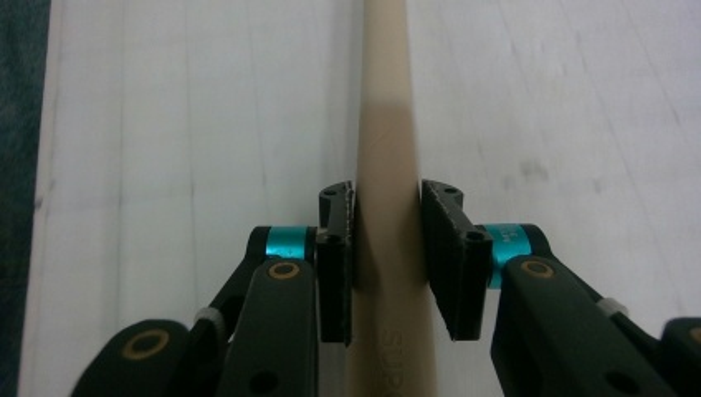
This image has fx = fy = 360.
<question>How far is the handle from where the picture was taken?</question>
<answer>about 94 mm</answer>
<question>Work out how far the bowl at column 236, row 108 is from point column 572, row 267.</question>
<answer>This photo doesn't show any bowl.</answer>
